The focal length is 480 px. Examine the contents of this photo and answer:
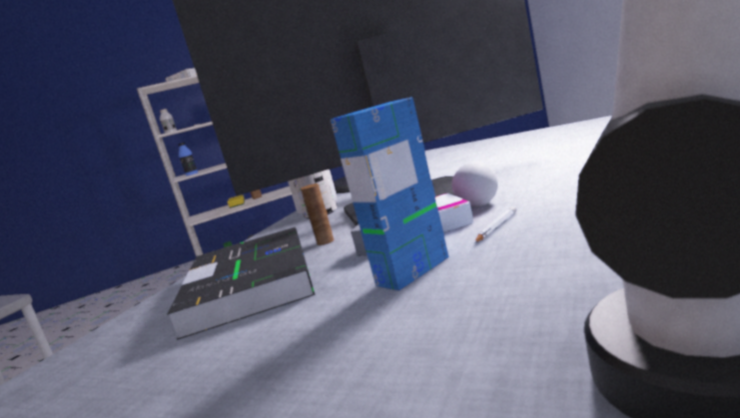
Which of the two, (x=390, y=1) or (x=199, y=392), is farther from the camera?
(x=390, y=1)

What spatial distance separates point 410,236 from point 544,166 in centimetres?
44.9

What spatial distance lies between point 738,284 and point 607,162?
0.07 m

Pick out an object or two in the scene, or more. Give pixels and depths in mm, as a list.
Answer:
- book [241, 282]: 540 mm
- ball [475, 184]: 666 mm
- pencil [495, 224]: 585 mm
- box [391, 192]: 477 mm

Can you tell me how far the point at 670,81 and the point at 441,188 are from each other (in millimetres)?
629

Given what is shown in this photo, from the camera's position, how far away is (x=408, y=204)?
0.49 m

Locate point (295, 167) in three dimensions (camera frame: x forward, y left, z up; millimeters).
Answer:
(787, 123, 70)

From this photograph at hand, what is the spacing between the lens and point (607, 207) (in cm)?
21.9

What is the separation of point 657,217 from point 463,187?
1.523 ft

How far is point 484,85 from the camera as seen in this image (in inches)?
32.56

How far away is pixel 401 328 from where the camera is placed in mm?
409

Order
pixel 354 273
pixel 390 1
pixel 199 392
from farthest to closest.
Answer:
pixel 390 1, pixel 354 273, pixel 199 392

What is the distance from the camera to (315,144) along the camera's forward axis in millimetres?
787

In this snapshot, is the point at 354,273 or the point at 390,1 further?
the point at 390,1

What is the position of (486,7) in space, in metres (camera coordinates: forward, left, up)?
(0.803, -0.198, 0.341)

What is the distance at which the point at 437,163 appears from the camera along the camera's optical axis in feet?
3.75

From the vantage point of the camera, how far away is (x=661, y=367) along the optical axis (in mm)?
234

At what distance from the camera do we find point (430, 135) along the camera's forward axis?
0.82 metres
